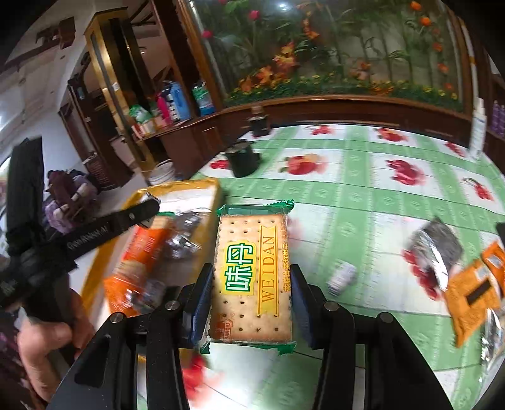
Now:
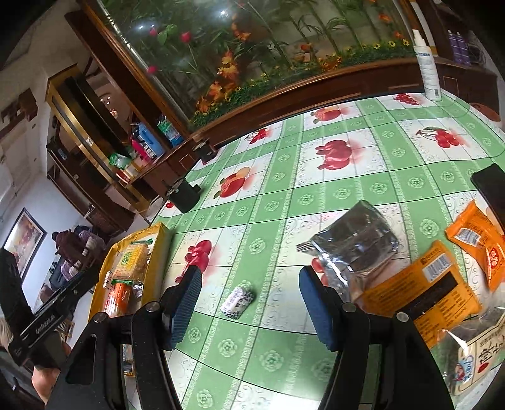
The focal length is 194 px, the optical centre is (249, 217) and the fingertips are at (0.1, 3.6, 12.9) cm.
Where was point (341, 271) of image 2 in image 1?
[445, 265]
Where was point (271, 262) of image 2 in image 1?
[366, 247]
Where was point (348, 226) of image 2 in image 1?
[444, 234]
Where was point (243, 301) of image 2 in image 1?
[344, 279]
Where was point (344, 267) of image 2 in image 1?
[446, 263]
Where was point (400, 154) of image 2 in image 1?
[452, 190]
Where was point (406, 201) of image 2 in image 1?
[458, 226]
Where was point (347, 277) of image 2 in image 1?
[448, 271]
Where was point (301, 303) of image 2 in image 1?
[399, 287]
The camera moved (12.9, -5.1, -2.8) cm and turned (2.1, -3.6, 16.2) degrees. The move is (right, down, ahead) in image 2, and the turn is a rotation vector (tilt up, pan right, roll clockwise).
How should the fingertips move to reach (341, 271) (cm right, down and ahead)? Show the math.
Same point in image 1: (445, 265)
Lens distortion: too large to triangulate
Estimated depth: about 13.1 cm
Right of the camera: about 6.9 cm
Down from the camera: about 4.0 cm
Offset = (right, down, depth) - fingertips = (6.9, 4.0, 13.1) - (0.1, 3.6, 12.9) = (6.8, 0.4, 0.2) cm
Is that point where the fingertips would close? no
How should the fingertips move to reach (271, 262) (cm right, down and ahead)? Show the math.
Same point in image 1: (366, 247)
Lens distortion: too large to triangulate
Estimated depth: about 21.5 cm
Right of the camera = (x - centre x) * depth / focal length = (271 - 249) * 21.5 / 194 = 2.4 cm
Down from the camera = (y - centre y) * depth / focal length = (262 - 217) * 21.5 / 194 = 5.0 cm
Offset = (right, down, depth) - fingertips = (2.4, 5.0, 21.5) - (0.1, 3.6, 12.9) = (2.3, 1.4, 8.6) cm
Is that point where the fingertips would close? no
